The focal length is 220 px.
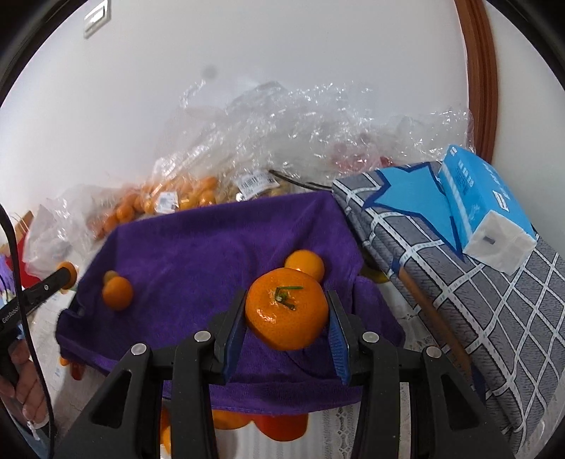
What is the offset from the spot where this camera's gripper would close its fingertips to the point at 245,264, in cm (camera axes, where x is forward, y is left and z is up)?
(8.6, 4.2, 1.2)

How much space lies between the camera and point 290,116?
0.311 metres

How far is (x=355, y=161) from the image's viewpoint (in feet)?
0.956

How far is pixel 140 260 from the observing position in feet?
0.816

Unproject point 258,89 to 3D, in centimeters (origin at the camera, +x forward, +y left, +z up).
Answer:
(30.6, 4.8, 26.0)

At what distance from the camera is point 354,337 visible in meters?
0.076

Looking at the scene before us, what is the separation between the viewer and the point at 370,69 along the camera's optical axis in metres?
0.278

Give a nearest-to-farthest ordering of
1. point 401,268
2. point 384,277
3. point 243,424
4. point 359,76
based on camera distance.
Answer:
1. point 243,424
2. point 401,268
3. point 384,277
4. point 359,76

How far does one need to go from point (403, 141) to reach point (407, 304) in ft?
0.970

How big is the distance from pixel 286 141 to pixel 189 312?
278 millimetres

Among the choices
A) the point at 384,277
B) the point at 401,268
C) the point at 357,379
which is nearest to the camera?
the point at 357,379

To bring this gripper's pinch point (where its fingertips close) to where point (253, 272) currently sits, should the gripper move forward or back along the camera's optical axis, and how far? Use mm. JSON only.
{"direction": "forward", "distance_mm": 77}

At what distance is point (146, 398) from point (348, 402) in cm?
11.2

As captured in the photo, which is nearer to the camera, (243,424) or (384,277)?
(243,424)

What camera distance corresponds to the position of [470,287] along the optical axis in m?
0.117

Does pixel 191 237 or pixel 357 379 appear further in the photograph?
pixel 191 237

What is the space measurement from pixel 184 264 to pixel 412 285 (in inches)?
9.12

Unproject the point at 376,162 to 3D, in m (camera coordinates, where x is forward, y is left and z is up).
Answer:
(0.274, -0.126, 0.109)

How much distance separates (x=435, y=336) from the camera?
0.126m

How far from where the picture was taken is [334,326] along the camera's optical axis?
9.0 cm

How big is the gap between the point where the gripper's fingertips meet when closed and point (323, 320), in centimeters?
3.5

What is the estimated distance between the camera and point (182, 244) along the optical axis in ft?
0.857

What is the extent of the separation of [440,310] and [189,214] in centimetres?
28.4

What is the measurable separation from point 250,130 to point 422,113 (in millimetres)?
340

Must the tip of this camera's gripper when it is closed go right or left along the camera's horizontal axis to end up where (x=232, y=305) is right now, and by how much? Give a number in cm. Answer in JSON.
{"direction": "left", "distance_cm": 2.7}

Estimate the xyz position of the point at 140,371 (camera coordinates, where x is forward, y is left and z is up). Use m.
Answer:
(0.051, 0.049, -0.044)

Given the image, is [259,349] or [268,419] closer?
[268,419]
